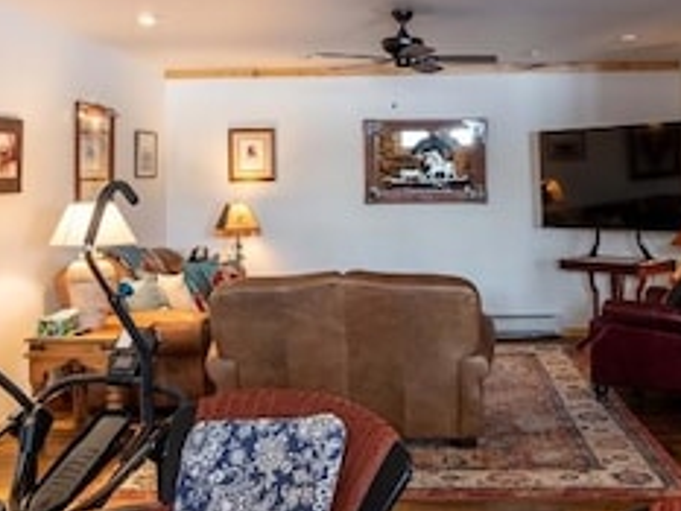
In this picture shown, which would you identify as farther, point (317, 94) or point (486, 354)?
point (317, 94)

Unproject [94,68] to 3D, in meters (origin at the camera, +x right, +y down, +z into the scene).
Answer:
(-1.68, -1.31, 5.98)

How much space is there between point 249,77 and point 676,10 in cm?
374

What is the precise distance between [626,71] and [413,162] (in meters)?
2.02

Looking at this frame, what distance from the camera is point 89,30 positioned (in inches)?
217

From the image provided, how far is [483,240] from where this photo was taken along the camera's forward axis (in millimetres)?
7226

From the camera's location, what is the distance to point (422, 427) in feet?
13.7

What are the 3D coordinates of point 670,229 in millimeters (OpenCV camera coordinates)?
(2653, -209, 6348)

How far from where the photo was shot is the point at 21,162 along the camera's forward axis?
496 centimetres

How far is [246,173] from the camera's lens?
7395mm

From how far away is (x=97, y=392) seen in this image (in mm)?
5022

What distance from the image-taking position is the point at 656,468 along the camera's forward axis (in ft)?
12.5

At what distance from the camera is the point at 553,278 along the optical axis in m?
7.16

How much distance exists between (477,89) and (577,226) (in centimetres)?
150

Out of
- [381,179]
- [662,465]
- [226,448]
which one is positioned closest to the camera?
[226,448]

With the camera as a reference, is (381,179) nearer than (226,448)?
No

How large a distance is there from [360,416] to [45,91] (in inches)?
160

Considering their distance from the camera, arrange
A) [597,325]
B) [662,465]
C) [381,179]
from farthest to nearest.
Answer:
[381,179], [597,325], [662,465]

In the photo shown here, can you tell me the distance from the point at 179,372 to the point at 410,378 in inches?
59.5

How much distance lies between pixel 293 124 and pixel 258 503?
5762 millimetres

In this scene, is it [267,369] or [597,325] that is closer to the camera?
[267,369]

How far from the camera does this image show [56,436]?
15.5 ft

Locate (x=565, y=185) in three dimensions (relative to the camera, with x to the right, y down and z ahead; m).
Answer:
(1.93, -0.59, 6.82)
